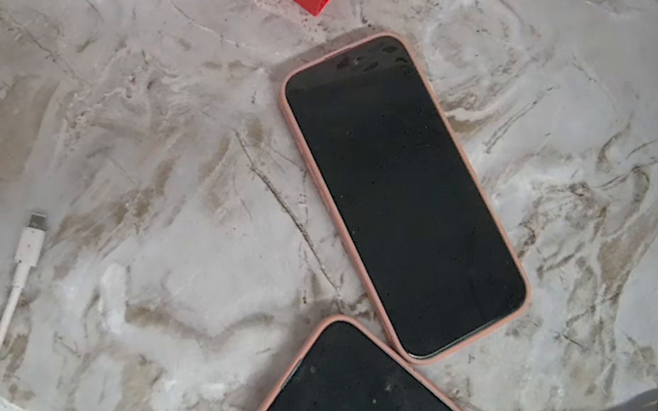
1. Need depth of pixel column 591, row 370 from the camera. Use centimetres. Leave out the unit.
29.9
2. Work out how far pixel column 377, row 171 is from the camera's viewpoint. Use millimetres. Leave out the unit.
287
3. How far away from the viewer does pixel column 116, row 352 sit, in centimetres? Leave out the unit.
25.3
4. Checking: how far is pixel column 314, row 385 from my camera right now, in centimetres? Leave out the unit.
25.8
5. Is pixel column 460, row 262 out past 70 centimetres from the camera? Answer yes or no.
no
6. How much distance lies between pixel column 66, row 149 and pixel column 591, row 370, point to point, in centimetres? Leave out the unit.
27.7
